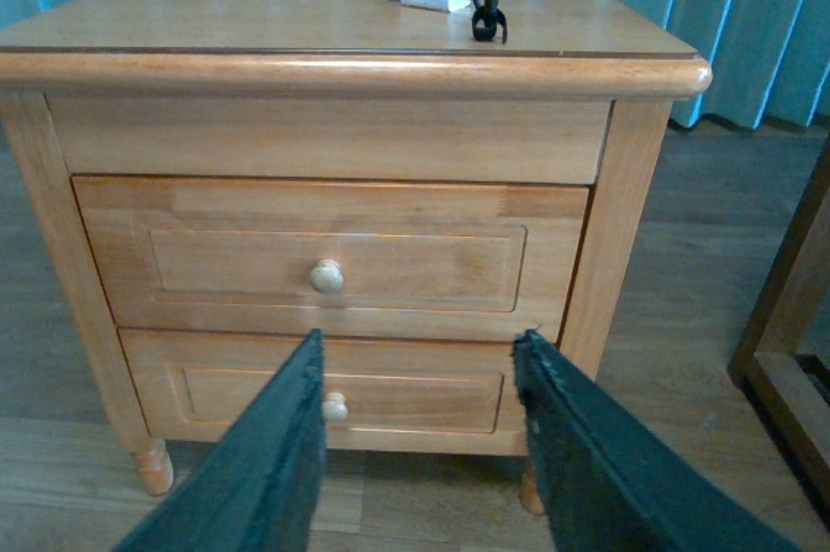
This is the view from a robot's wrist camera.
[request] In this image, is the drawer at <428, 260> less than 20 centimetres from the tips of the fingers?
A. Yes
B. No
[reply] B
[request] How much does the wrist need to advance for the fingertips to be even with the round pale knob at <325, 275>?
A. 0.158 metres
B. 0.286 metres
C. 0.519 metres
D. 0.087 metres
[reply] B
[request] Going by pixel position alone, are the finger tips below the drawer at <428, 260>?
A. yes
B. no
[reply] A
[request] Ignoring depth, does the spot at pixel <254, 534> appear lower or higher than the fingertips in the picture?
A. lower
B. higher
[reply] A
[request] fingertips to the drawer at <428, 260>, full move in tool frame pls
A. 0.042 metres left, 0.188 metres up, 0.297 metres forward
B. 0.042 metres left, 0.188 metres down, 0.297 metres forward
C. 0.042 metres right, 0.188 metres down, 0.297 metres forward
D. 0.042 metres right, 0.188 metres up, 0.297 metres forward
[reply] C
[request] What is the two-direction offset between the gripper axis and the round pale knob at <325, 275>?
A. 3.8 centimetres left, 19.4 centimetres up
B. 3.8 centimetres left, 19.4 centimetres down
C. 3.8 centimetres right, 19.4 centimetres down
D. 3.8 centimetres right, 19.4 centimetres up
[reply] B
